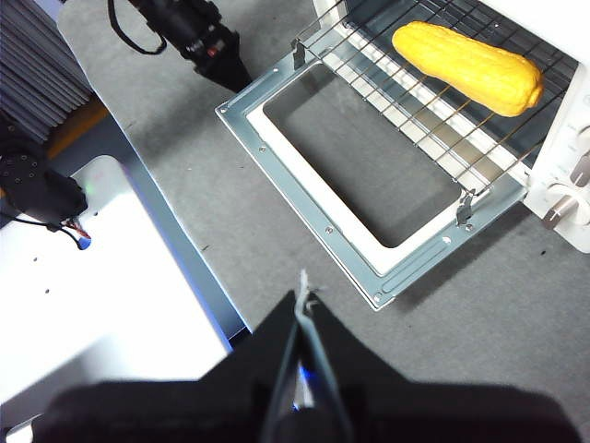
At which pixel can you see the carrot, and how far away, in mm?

carrot not visible

Give the pixel coordinates of the open door.

(305, 174)

Point to the corn, then give the depth in mm.

(466, 66), 322 millimeters

